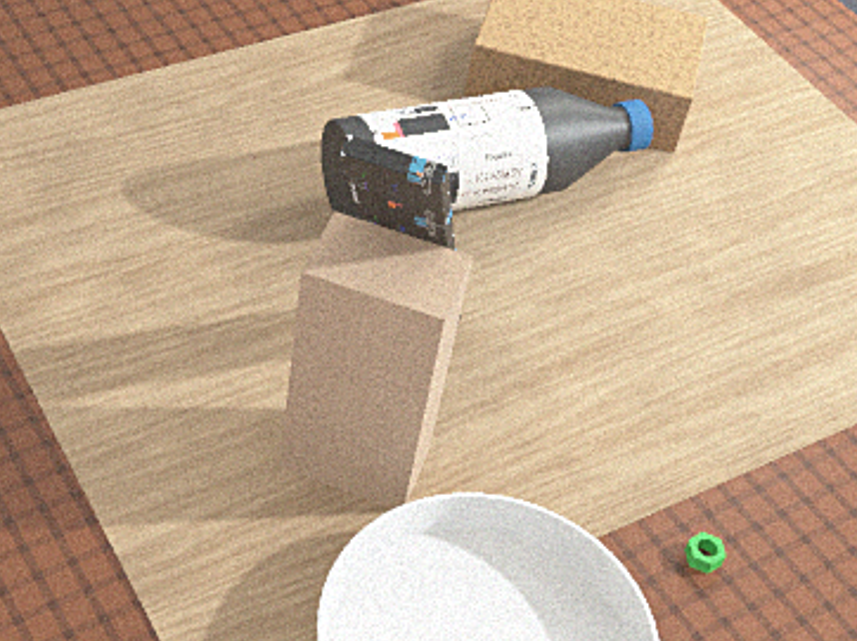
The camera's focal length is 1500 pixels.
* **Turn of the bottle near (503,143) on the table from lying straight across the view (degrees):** 22
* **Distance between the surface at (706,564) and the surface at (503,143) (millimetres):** 258
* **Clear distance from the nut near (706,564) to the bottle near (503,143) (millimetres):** 228
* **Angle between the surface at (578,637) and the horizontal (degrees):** 0
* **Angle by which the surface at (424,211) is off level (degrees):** 59
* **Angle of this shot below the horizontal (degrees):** 47
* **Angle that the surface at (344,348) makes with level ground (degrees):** 90
